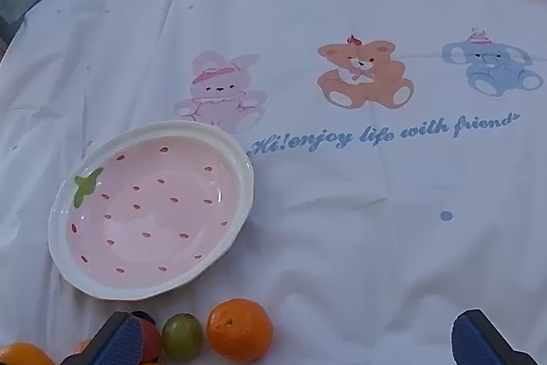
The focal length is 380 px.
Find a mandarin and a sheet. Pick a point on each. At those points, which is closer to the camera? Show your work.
Mandarin: pixel (240, 330), depth ≈ 22.5 cm
Sheet: pixel (435, 229), depth ≈ 27.6 cm
Compare the depths: 22.5 < 27.6
Answer: mandarin
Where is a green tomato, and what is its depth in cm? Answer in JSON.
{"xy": [183, 337], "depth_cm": 23.8}
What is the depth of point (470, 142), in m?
0.322
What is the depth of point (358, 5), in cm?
49.8
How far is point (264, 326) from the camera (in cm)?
23.3
